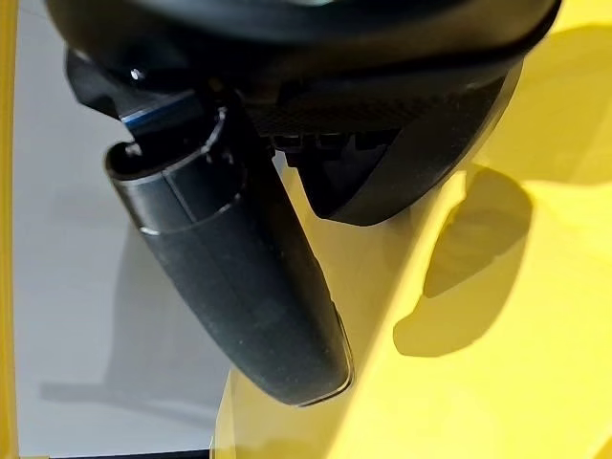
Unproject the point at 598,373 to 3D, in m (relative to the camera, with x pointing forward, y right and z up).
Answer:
(0.088, 0.091, -0.042)

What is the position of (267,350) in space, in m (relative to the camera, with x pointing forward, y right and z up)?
(0.071, -0.009, -0.028)

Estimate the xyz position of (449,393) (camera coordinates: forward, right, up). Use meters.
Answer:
(0.119, 0.060, -0.065)

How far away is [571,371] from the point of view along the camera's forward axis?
0.306ft

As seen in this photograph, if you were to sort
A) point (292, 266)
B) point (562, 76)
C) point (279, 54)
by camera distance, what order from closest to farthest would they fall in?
1. point (279, 54)
2. point (292, 266)
3. point (562, 76)

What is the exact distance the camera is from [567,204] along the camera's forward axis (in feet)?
0.313

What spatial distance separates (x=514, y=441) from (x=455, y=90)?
0.403 ft

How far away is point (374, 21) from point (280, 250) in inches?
1.73

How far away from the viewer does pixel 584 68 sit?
9.2 centimetres

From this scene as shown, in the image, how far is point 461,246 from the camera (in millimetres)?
116

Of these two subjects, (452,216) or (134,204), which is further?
(452,216)

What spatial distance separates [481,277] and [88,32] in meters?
0.130

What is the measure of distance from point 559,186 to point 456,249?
38mm

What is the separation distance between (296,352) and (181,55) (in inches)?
2.63

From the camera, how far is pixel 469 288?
0.376 ft

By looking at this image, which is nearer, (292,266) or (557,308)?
(292,266)

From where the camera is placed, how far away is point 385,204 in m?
0.116

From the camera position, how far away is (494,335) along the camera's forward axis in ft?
0.358

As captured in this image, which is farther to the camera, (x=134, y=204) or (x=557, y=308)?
(x=557, y=308)

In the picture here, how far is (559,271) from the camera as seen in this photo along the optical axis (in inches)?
3.79

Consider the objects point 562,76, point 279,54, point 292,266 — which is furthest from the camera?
point 562,76

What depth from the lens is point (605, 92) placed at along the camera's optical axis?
8.9 cm

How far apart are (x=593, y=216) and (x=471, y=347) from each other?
0.061 meters
